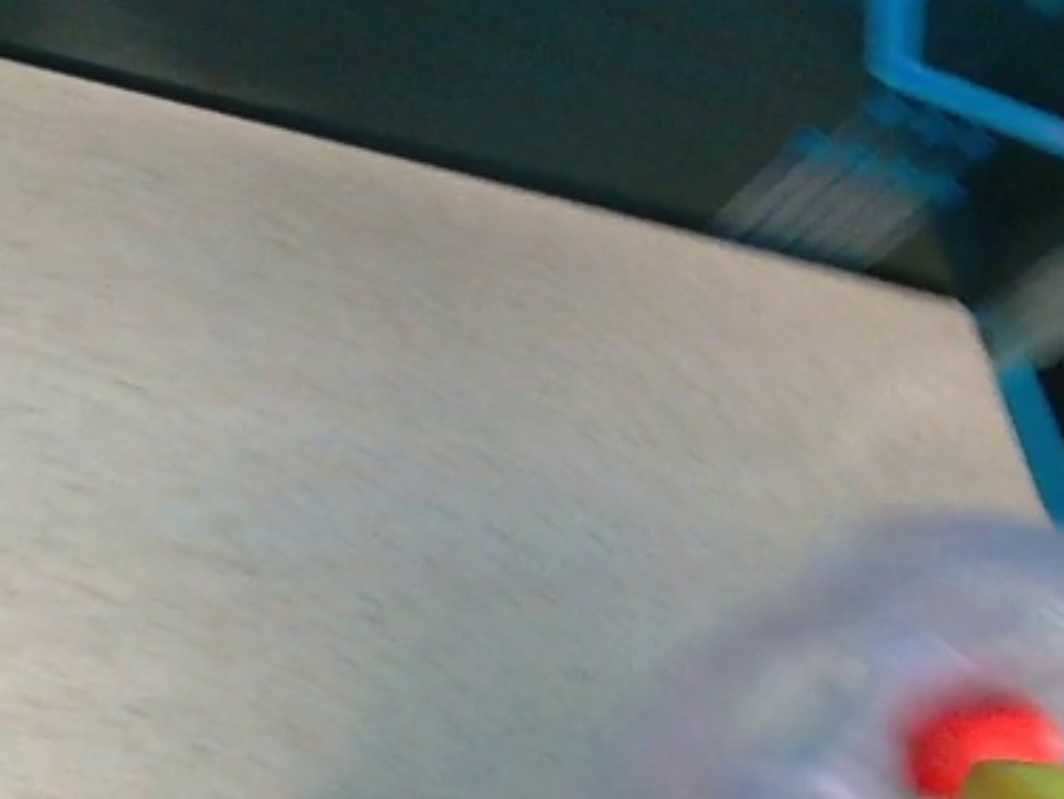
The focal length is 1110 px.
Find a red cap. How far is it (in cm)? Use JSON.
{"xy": [977, 726], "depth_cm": 22.3}
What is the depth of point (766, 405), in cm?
65.4
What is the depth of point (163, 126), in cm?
54.3
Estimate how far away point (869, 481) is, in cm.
66.5
